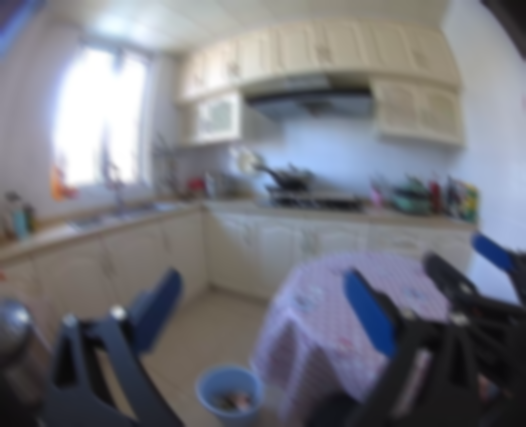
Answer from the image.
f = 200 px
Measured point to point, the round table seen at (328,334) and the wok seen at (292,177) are 50 in apart.
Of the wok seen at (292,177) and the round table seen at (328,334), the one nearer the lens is the round table.
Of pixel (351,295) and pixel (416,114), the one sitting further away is pixel (416,114).
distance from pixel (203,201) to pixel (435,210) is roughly 76 in
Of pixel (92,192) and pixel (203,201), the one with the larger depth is pixel (203,201).
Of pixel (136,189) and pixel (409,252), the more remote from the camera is pixel (136,189).
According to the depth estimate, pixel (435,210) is 45 in from the camera.
